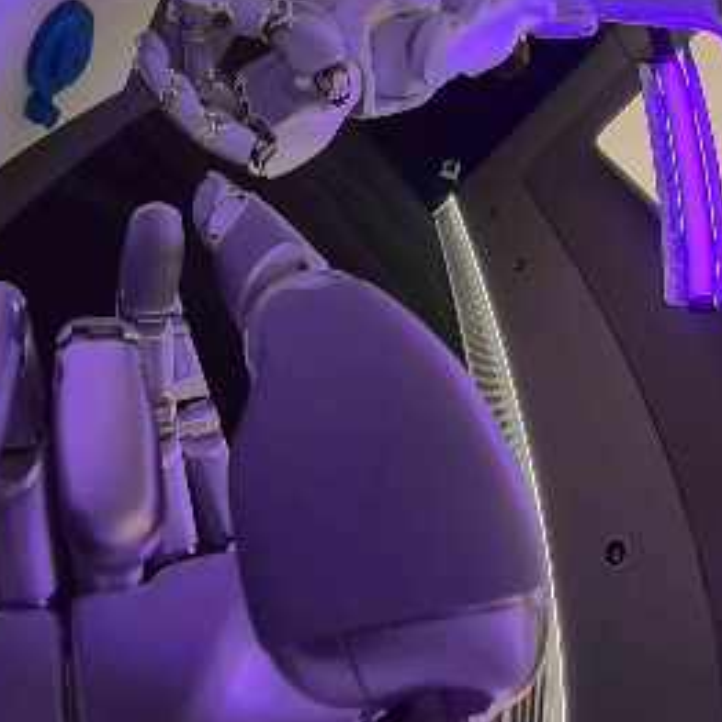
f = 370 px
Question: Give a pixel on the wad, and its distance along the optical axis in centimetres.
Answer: I can't tell, because I don't see any wad.

